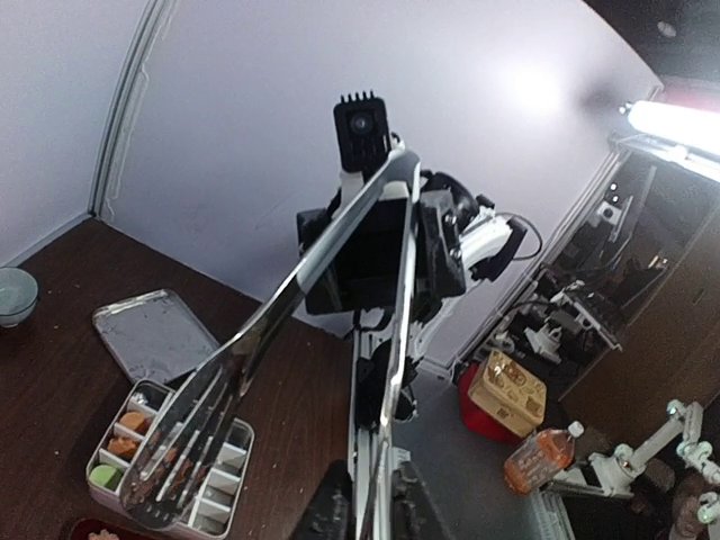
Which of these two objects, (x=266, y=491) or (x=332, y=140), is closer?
(x=266, y=491)

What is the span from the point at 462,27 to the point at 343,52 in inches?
9.45

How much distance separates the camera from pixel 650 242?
2759 mm

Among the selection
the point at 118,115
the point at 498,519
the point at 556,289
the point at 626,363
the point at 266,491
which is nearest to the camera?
the point at 266,491

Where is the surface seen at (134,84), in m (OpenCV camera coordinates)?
(-0.516, -0.432, 0.645)

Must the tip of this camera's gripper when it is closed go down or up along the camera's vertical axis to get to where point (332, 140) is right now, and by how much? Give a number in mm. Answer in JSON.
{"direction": "up", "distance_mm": 338}

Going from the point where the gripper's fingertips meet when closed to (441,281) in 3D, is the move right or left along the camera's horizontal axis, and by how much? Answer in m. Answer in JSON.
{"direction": "right", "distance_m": 0.038}

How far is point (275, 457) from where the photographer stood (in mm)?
529

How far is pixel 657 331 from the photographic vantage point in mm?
2247

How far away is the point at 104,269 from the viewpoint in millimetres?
630

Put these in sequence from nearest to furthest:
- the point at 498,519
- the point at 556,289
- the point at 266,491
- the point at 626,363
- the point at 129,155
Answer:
the point at 266,491 < the point at 498,519 < the point at 129,155 < the point at 556,289 < the point at 626,363

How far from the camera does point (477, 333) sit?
0.939 meters

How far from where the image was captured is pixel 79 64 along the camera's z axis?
1.512 feet

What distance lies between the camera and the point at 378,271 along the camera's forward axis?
239mm

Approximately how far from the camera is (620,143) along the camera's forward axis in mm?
662

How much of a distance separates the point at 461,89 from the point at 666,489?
2331 millimetres

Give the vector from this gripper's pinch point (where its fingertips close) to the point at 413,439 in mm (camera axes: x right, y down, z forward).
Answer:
(87, 262, 617)

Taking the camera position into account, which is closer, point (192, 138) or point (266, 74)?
point (266, 74)

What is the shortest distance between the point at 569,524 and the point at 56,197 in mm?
1345

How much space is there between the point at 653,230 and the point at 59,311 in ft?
12.827

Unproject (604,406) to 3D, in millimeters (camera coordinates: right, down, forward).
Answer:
(1830, 972, 2450)

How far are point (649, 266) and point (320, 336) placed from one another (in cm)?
313.6

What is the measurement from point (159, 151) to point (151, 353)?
0.463m

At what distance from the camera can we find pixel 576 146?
0.711 meters

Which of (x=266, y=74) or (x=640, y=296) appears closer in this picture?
(x=266, y=74)

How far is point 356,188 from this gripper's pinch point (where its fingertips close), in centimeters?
19.7

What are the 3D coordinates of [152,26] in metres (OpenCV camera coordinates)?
(-0.452, -0.532, 0.577)
